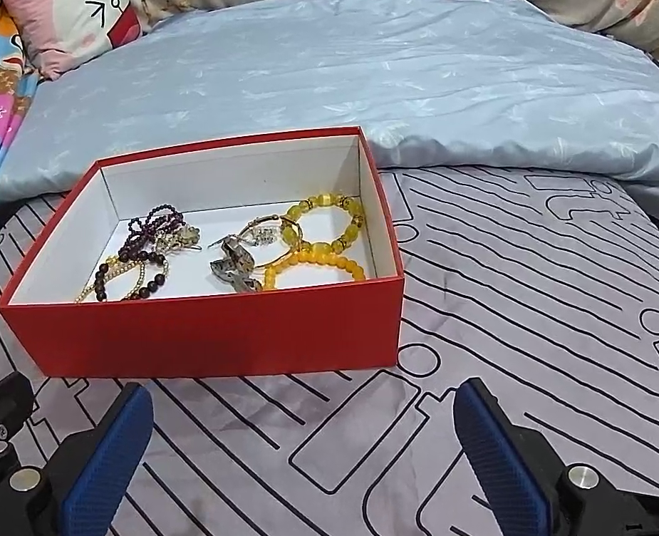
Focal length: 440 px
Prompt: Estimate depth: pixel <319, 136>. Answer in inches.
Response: roughly 13.4 in

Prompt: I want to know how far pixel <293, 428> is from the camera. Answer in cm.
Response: roughly 21.4 cm

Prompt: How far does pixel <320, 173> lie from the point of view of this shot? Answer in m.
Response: roughly 0.359 m

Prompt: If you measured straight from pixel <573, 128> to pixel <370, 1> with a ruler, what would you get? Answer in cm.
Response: roughly 70.1 cm

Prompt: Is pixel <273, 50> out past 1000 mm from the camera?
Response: nope

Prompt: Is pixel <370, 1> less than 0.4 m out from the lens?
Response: nope

